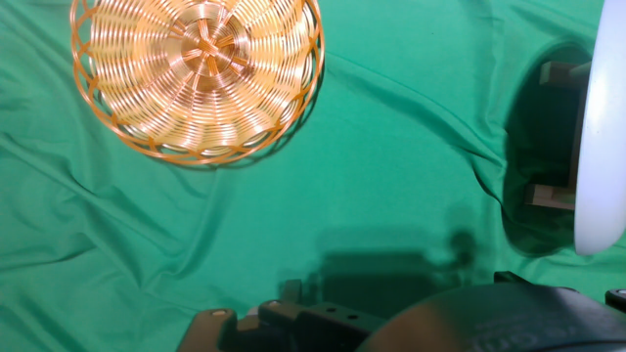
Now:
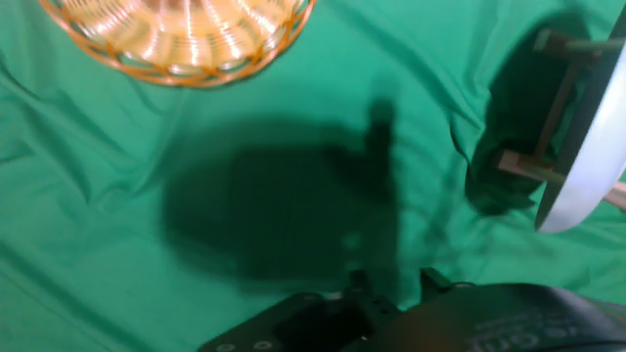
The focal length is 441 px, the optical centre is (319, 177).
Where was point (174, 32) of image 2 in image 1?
[205, 122]
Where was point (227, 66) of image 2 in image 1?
[251, 142]
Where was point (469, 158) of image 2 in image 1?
[499, 199]
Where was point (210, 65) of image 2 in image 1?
[237, 143]
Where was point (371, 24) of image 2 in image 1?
[376, 88]
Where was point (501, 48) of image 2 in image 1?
[506, 88]
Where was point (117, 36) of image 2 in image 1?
[158, 132]
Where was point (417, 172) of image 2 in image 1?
[449, 219]
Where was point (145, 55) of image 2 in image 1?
[182, 144]
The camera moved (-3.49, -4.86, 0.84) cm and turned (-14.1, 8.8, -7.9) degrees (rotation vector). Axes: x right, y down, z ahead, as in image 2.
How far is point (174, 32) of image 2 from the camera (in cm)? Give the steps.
Match in image 1: (205, 122)
Lens distortion: small
Without the rotation = (205, 122) rotated by (14.1, -8.8, 7.9) degrees = (136, -23)
Parallax in y = -23 − 32 = -55 px
Pixels from centre = -23 − 177 = -200 px
Depth = (focal length × move down − pixels from centre × move ahead) ÷ parallax = (441 × (-4.86) − (-200) × 0.84) ÷ (-55) = (-2143.26 − (-168)) ÷ (-55) = -1975.26 ÷ (-55) = 35.9 cm
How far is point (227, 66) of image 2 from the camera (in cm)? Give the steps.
Match in image 1: (251, 142)
Lens distortion: small
Without the rotation = (251, 142) rotated by (14.1, -8.8, 7.9) degrees = (187, 10)
Parallax in y = 10 − 66 = -56 px
Pixels from centre = 10 − 177 = -167 px
Depth = (focal length × move down − pixels from centre × move ahead) ÷ parallax = (441 × (-4.86) − (-167) × 0.84) ÷ (-56) = (-2143.26 − (-140.28)) ÷ (-56) = -2002.98 ÷ (-56) = 35.8 cm
